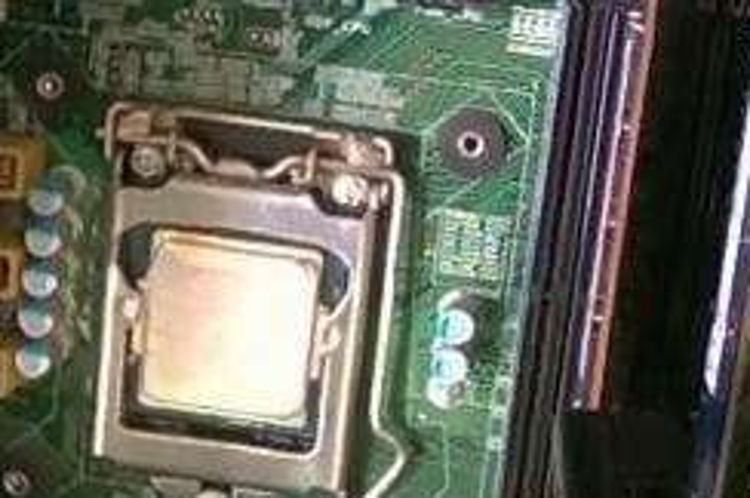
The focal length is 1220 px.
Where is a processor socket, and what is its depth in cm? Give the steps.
Pixel: (247, 318)
Opposite edges: (219, 485), (260, 121)
Apparent size = √((260 − 219)² + (485 − 121)²) = 366 px
Actual size ≈ 6.6 cm
Depth = focal length × actual size / apparent size = 1220 × 6.6 / 366 = 22.0 cm
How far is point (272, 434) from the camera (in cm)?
21.8
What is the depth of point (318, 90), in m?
0.213
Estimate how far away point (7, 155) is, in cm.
21.0
